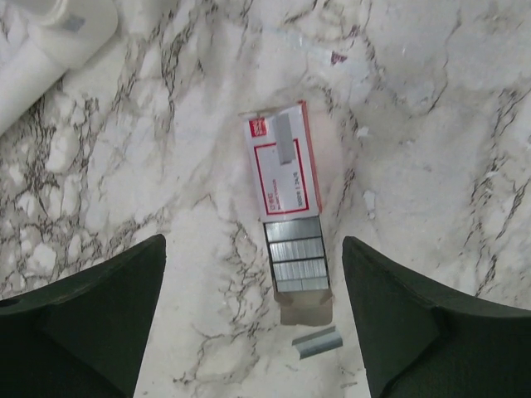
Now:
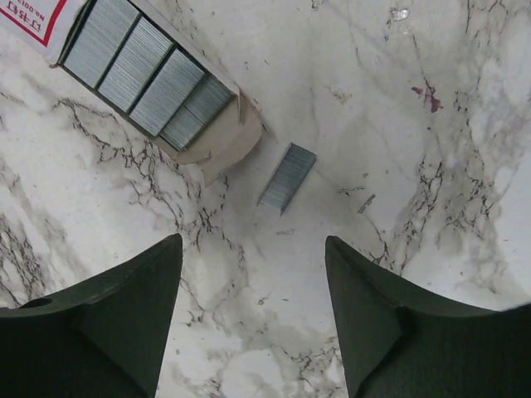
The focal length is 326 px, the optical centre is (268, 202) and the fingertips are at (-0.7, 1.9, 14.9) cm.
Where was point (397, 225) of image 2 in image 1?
out of view
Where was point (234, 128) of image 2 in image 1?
[314, 302]
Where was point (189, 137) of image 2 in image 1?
[288, 290]
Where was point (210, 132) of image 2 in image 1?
[300, 294]
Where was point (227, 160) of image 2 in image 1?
[301, 317]
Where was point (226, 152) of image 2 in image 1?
[302, 312]
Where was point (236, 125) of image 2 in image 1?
[316, 301]
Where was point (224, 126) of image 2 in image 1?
[309, 296]
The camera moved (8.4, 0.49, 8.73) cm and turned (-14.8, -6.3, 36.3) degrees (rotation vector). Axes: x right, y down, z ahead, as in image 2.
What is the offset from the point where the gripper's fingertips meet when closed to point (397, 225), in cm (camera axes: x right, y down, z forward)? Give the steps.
Same point in image 1: out of view, so can't triangulate
Depth by eye ≈ 15.9 cm
Right of the camera = (x - centre x) × depth / focal length = (397 - 268) × 15.9 / 326 = 6.3 cm
Down from the camera = (y - centre y) × depth / focal length = (225 - 202) × 15.9 / 326 = 1.1 cm
From the fingertips = (right, down, depth) - fingertips = (6.3, 1.1, 15.9) - (-0.7, 1.9, 14.9) = (7.0, -0.8, 1.0) cm
Is that point where the fingertips would close? no
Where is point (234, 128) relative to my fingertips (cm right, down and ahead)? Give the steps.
Same point in image 1: (314, 302)
Lens distortion: small
With the camera's turn undone = (314, 302) rotated by (14.8, 6.3, -36.3) degrees = (372, 165)
Shift in x = 372 - 234 = 138 px
Pixels from centre = 372 - 268 = 104 px
Depth = (focal length × move right - pixels from centre × move ahead) / shift = (326 × 8.4 - 104 × 8.73) / 138 = (2738.4 - 907.92) / 138 = 1830.48 / 138 = 13.3 cm
Right of the camera = (x - centre x) × depth / focal length = (234 - 268) × 13.3 / 326 = -1.4 cm
Down from the camera = (y - centre y) × depth / focal length = (128 - 202) × 13.3 / 326 = -3.0 cm
From the fingertips = (right, down, depth) - fingertips = (-1.4, -3.0, 13.3) - (-0.7, 1.9, 14.9) = (-0.7, -4.9, -1.6) cm
Is that point where the fingertips would close? no
